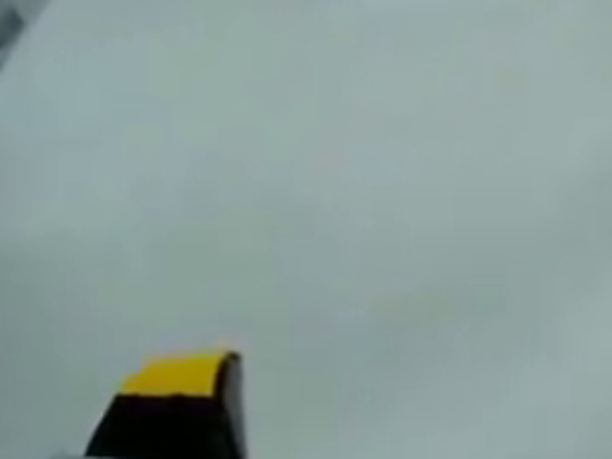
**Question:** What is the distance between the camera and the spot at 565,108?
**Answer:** Approx. 32.6cm

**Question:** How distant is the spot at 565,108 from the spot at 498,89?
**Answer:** Approx. 5.8cm

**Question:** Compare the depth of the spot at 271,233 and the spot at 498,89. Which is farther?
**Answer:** The spot at 498,89

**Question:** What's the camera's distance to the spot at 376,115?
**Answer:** Approx. 35.7cm

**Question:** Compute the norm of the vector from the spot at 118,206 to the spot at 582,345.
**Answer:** Approx. 27.7cm

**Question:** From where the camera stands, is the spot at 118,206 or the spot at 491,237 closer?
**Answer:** The spot at 491,237

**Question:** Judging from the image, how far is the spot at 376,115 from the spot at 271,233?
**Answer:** Approx. 13.4cm

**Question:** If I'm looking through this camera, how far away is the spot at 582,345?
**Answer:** Approx. 18.6cm

